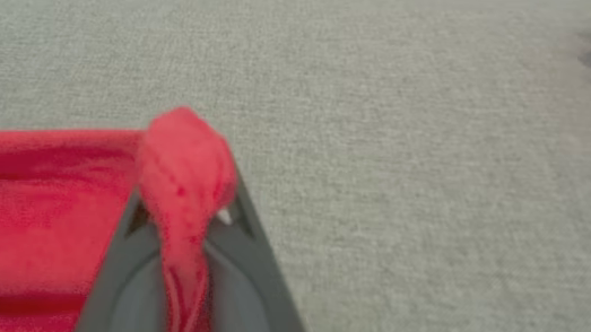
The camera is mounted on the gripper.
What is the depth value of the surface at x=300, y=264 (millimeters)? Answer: about 156 mm
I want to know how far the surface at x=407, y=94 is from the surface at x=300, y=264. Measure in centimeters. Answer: about 9.7 cm
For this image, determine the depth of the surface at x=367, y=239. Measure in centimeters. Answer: about 16.7 cm
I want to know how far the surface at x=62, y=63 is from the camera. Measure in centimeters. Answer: about 21.7 cm
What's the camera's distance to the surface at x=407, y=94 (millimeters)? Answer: about 225 mm
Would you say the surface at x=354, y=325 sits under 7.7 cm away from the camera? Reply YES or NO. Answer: NO
